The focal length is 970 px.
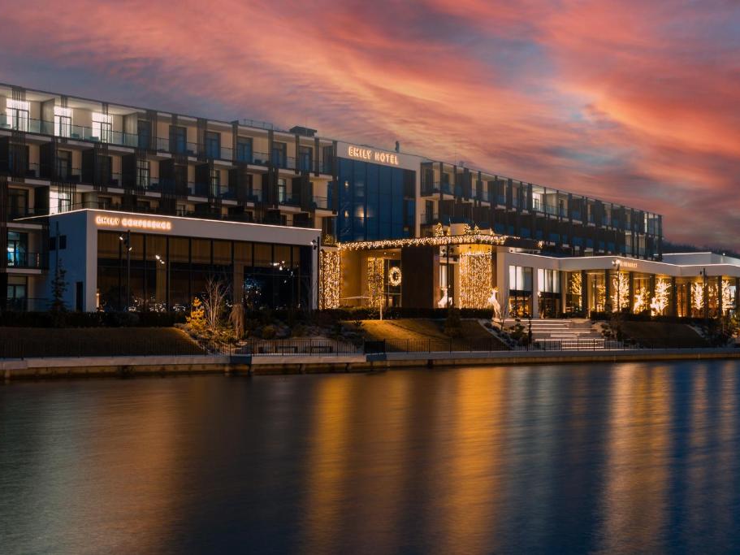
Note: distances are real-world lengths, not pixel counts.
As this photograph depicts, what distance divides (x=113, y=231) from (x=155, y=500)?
173 feet

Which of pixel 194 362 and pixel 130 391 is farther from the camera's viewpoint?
pixel 194 362

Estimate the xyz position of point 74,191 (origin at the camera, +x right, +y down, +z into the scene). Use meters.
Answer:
(-21.35, -6.22, 69.95)

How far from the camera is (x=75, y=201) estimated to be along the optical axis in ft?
231

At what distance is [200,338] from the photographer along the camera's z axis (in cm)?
5404

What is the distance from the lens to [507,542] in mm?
10538

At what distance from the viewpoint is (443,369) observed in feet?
161

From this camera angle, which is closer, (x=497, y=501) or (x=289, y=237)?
(x=497, y=501)

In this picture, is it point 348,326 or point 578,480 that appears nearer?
point 578,480

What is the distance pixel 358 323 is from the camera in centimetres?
6281

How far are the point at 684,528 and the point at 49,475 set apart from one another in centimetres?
922

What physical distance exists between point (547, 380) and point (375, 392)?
33.6ft

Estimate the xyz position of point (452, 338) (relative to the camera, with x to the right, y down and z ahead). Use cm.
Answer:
(552, 410, 6512)

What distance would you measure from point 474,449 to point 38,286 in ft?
180

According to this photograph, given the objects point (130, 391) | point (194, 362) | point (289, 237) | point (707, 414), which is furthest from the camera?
point (289, 237)

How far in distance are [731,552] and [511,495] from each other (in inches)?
137

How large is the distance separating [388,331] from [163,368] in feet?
77.4

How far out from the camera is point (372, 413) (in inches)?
957

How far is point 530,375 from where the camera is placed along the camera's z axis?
4356 centimetres

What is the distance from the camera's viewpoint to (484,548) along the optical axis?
1027 cm

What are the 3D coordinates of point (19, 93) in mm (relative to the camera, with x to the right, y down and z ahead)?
(-24953, -13054, 68886)

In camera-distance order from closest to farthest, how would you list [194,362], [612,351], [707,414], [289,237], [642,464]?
1. [642,464]
2. [707,414]
3. [194,362]
4. [612,351]
5. [289,237]

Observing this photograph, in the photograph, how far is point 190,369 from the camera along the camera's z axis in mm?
43535
